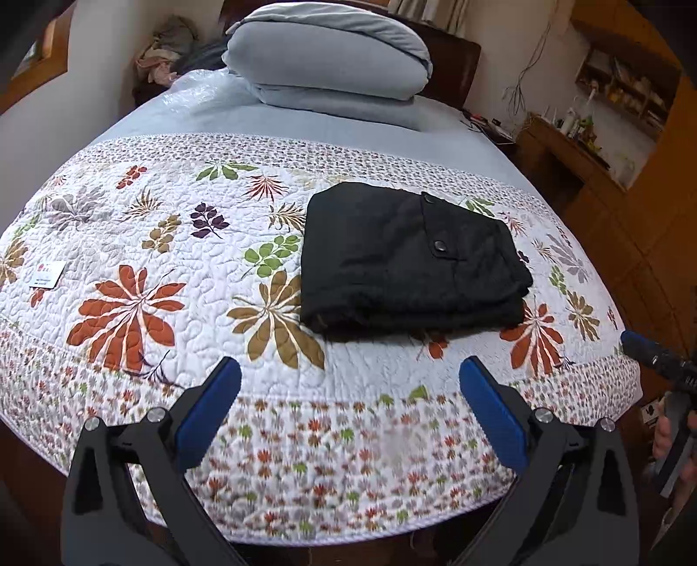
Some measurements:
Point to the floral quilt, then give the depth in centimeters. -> x=144, y=244, 31.0 cm
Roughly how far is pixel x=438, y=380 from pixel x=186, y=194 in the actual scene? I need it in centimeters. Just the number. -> 50.4
